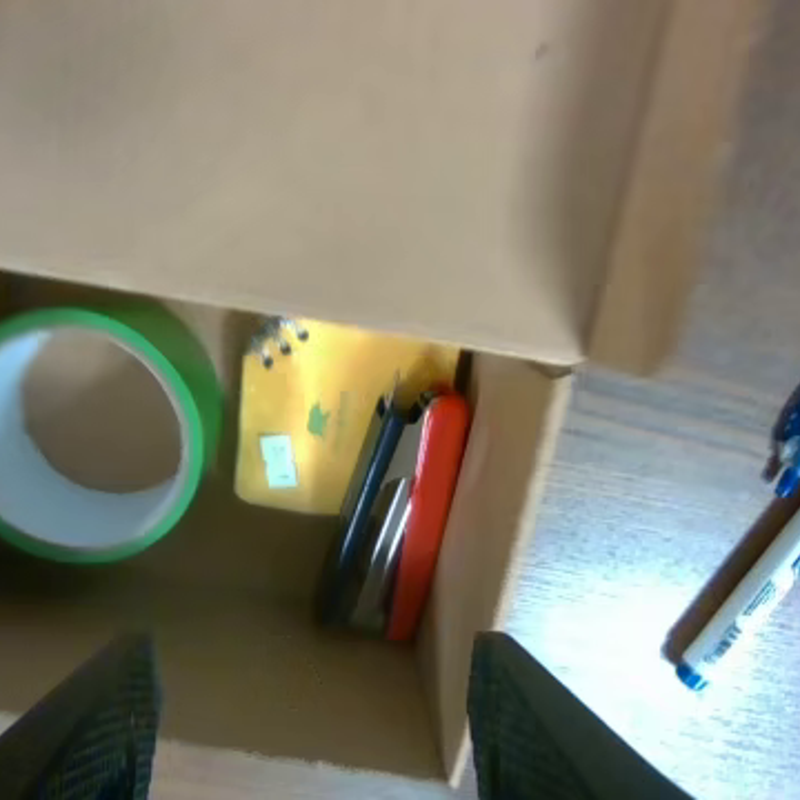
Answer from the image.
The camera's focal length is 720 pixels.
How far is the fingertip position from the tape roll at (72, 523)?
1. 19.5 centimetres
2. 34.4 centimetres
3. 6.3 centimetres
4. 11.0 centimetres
1. 19.5 centimetres
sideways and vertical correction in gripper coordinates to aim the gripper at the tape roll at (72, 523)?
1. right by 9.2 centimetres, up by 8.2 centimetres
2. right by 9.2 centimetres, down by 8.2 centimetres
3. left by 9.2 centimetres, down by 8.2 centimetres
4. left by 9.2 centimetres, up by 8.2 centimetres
3. left by 9.2 centimetres, down by 8.2 centimetres
